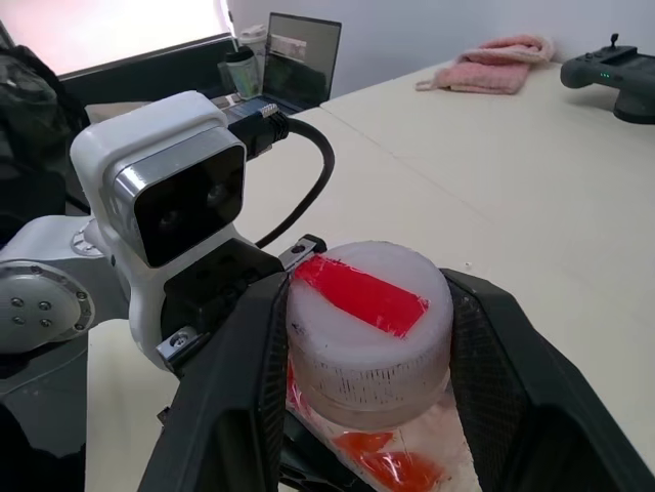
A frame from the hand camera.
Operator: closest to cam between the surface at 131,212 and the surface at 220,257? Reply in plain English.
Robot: It looks like the surface at 131,212 is nearer.
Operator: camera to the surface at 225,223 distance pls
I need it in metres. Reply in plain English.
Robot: 0.157 metres.
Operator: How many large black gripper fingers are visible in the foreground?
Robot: Two large black gripper fingers are visible.
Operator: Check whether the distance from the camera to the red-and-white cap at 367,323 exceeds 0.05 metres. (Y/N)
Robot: Y
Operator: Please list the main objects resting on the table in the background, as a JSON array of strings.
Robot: ["open laptop", "dark-lidded drink container", "folded pink cloth", "black device resembling a controller"]
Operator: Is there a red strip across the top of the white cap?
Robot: Yes, a red strip runs across the top of the white cap.
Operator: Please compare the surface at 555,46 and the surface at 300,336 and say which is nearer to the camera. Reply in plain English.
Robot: Should be the surface at 300,336.
